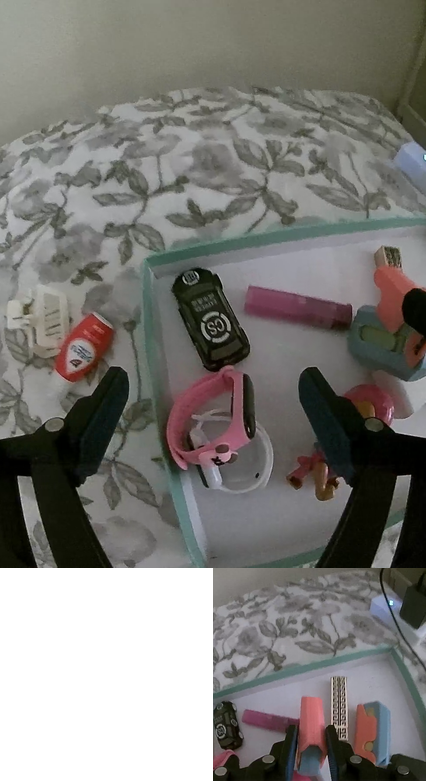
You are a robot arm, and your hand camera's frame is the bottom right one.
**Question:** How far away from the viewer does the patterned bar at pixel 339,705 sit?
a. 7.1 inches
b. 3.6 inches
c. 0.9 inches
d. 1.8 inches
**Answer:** a. 7.1 inches

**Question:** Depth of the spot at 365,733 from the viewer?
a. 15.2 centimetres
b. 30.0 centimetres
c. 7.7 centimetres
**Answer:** a. 15.2 centimetres

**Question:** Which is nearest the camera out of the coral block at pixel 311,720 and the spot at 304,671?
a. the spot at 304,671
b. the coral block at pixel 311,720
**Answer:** b. the coral block at pixel 311,720

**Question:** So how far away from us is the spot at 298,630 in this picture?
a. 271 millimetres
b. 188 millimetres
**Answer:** a. 271 millimetres

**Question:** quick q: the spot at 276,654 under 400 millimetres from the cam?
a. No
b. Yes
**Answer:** b. Yes

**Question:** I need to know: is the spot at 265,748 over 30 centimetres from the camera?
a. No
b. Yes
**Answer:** a. No

